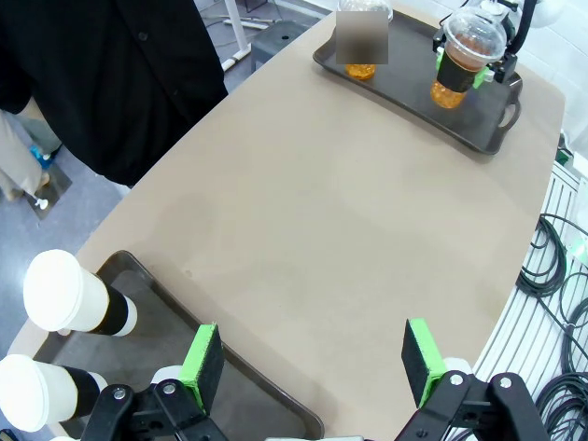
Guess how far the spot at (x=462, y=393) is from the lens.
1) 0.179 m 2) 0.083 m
2)
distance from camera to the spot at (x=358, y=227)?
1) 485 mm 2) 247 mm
1)
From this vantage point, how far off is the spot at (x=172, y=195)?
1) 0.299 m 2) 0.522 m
2)
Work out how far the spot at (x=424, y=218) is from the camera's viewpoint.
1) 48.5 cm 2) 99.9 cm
1)
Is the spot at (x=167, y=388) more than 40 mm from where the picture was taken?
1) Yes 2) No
1)
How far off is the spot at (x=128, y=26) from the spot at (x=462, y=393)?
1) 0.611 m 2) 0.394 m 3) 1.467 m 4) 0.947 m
1)
